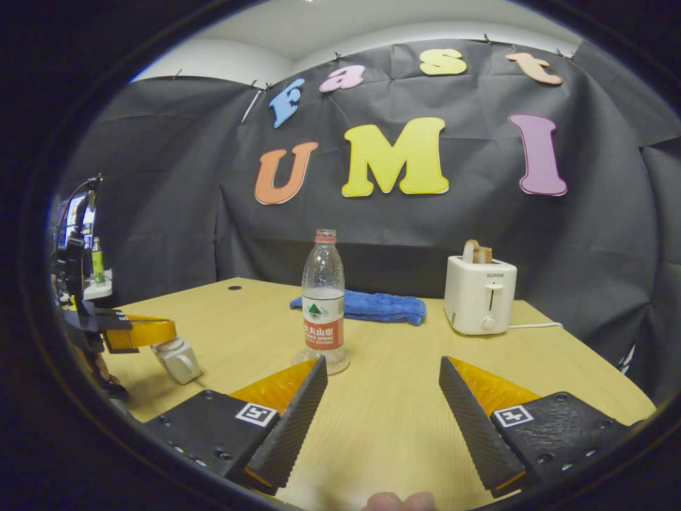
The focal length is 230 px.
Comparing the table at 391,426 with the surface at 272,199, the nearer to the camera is the table at 391,426.
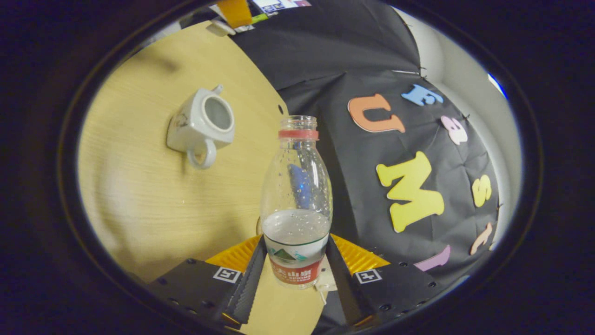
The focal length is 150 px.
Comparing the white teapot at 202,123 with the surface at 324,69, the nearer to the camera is the white teapot at 202,123.
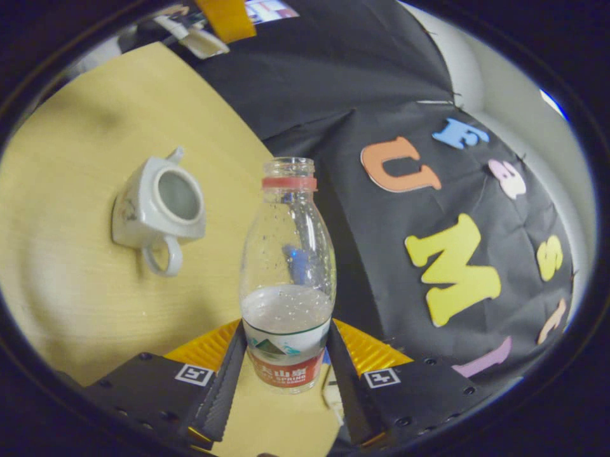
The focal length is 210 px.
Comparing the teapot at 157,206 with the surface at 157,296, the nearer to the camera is the teapot at 157,206.
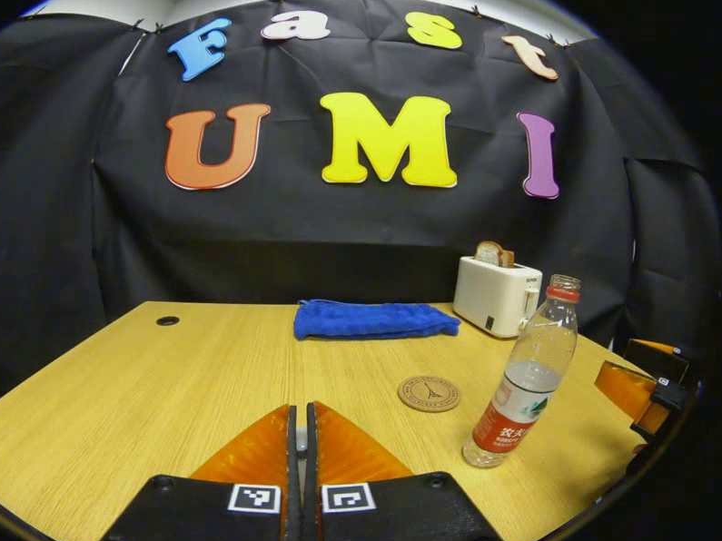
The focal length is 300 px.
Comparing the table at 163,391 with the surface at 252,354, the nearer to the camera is the table at 163,391.
